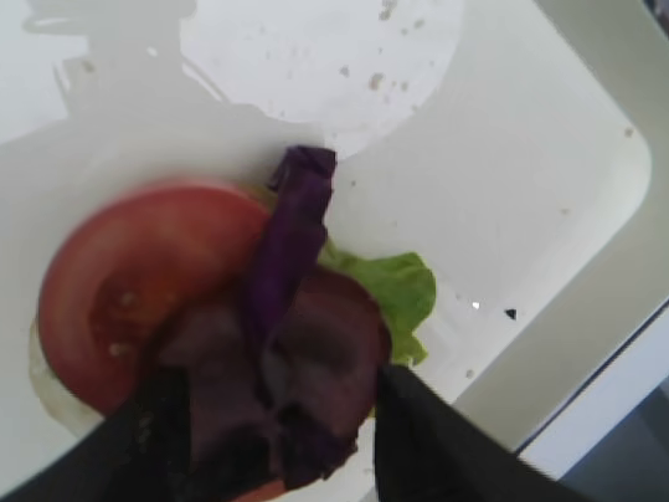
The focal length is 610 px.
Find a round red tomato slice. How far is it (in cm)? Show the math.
Position in the image: (169, 245)
Endpoints: (52, 367), (221, 184)
Size in pixels = √((221 - 52)² + (367 - 184)²) = 249 px
Physical size ≈ 5.7 cm
Depth = focal length × physical size / size in pixels = 610 × 5.7 / 249 = 14.0 cm
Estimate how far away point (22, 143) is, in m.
0.145
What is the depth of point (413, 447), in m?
0.092
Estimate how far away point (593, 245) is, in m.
0.193
